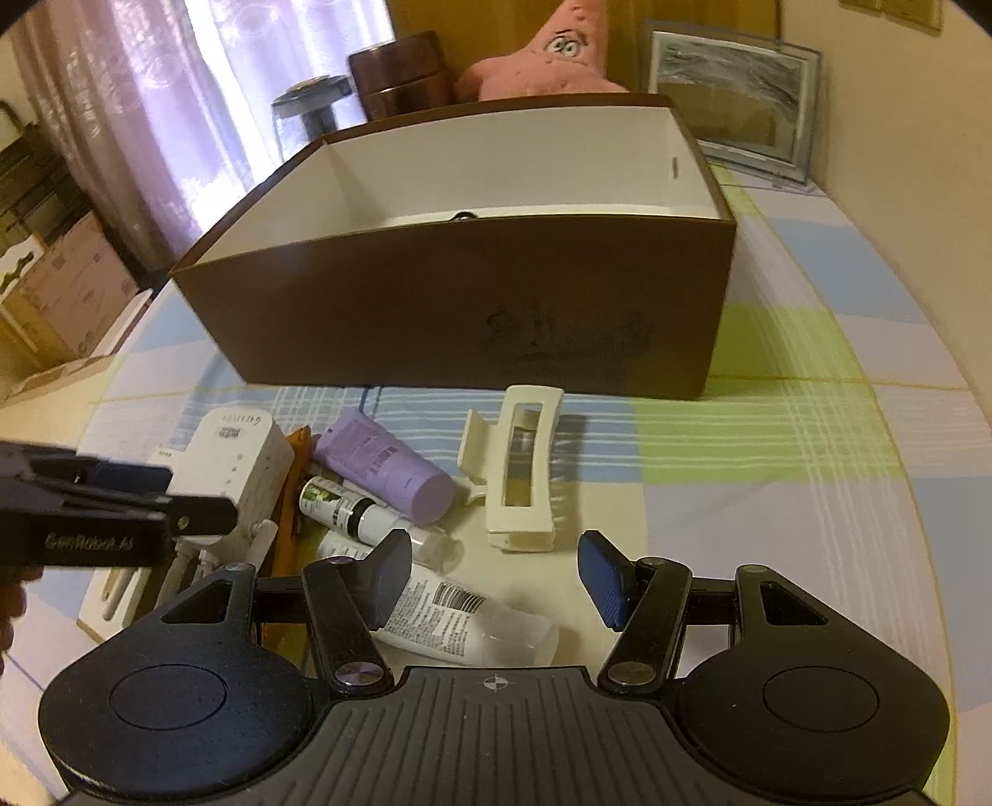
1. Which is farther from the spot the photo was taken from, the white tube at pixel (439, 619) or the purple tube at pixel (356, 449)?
The purple tube sits farther back.
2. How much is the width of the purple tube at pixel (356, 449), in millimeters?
Best guess: 31 millimeters.
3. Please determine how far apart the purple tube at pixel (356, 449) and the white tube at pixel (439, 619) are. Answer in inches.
The distance is about 4.3 inches.
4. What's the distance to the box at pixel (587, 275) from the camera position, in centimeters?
Looks like 20.4 centimeters.
